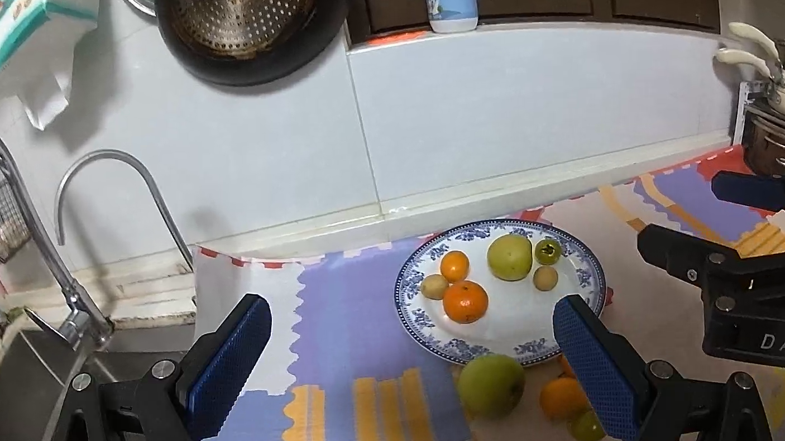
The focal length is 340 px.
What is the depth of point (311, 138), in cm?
37.7
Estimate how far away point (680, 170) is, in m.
0.46
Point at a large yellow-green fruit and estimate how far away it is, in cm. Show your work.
Position in the image: (510, 254)
Edge pixels: (510, 234), (510, 281)
Span in pixels = 281 − 234 = 47 px
Physical span ≈ 4.8 cm
Depth = focal length × physical span / span in pixels = 340 × 4.8 / 47 = 34.7 cm
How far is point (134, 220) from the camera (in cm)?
37.6
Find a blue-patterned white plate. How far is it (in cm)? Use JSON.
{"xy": [516, 325], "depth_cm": 29.4}
